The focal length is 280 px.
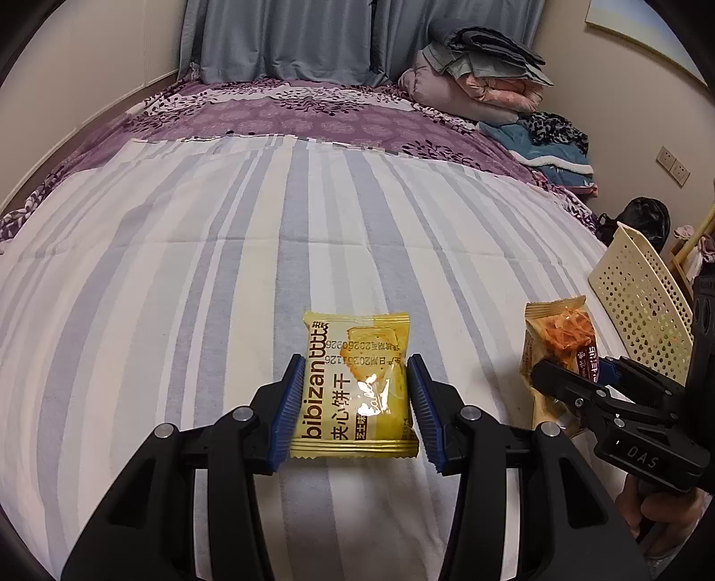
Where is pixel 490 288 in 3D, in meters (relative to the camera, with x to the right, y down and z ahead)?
(0.133, -0.005, 0.245)

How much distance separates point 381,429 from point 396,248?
0.608ft

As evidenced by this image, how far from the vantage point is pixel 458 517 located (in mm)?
43

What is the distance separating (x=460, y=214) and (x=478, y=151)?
666 millimetres

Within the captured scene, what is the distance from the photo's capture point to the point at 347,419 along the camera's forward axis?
10.2cm

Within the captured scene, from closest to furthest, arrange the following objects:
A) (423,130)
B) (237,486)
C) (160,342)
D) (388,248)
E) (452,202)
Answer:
(237,486) → (160,342) → (388,248) → (452,202) → (423,130)

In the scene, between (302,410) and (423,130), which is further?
(423,130)

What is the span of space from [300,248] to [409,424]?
17.6 cm

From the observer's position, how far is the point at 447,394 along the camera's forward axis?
0.088m

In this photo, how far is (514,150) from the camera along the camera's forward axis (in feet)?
2.989

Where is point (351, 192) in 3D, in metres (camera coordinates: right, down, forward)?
(-0.003, -0.120, 0.314)

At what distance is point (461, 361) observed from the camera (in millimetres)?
187

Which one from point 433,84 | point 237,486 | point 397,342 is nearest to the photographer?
point 237,486

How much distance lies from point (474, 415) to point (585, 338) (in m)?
0.118

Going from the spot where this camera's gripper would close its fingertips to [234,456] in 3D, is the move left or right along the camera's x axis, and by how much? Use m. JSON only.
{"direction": "left", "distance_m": 0.030}

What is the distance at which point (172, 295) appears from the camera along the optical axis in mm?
179

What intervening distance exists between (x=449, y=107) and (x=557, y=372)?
1.303 m

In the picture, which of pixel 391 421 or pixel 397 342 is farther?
pixel 397 342

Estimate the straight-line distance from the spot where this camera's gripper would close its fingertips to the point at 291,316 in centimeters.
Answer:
7.6

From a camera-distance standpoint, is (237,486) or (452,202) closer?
(237,486)

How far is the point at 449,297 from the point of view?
0.227 m

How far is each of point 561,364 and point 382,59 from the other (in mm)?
1464

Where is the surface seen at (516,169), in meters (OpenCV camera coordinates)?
(0.585, -0.447, 0.794)

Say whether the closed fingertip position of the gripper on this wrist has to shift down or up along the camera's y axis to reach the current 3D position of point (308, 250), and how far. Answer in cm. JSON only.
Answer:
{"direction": "up", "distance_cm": 7.2}

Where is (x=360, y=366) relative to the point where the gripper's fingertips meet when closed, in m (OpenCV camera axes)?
(0.003, -0.004, -0.016)

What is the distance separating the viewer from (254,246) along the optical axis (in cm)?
22.7

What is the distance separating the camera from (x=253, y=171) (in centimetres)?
33.1
